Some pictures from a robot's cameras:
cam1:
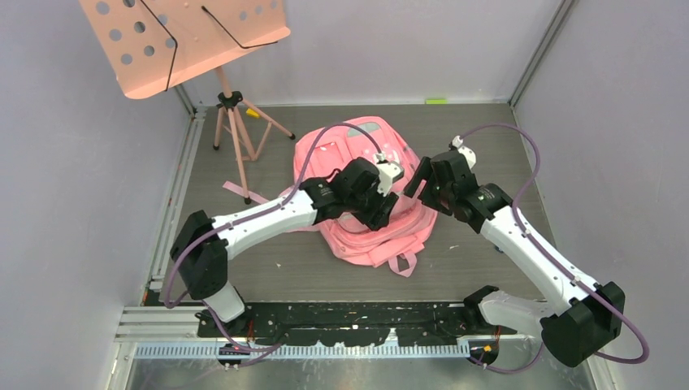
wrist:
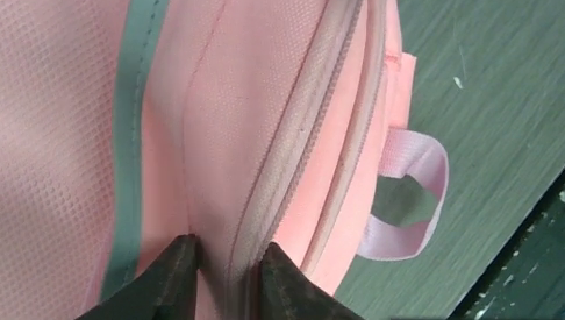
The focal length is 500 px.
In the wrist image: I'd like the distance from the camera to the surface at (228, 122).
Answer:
14.1 cm.
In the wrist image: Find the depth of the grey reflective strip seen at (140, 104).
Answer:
16.9 cm.
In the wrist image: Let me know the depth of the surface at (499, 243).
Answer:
33.7 cm.
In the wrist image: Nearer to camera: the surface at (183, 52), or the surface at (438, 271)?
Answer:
The surface at (183, 52).
